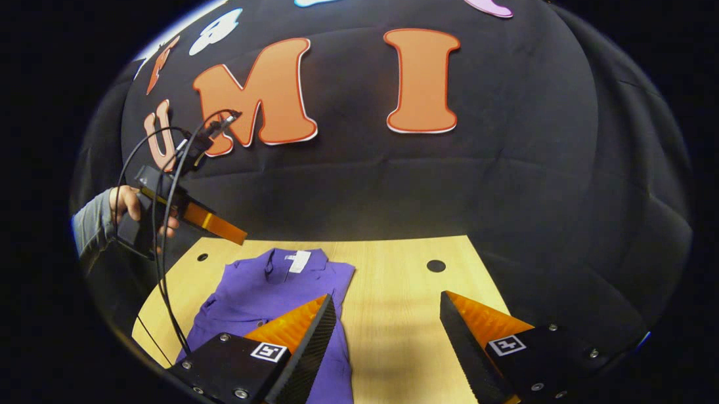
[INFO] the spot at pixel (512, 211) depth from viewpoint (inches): 21
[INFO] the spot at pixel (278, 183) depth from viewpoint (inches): 22
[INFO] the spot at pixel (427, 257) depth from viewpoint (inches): 23
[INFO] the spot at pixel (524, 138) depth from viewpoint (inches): 16
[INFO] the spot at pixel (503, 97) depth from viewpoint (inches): 14
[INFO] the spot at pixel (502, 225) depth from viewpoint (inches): 23
